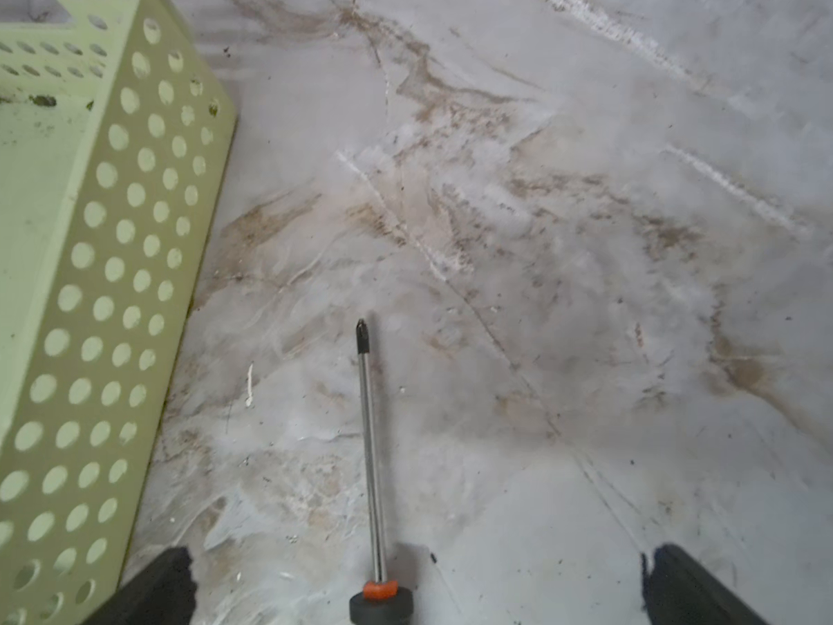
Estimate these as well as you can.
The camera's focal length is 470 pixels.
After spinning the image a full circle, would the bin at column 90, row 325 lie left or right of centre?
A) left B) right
A
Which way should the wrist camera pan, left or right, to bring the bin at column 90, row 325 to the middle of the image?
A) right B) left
B
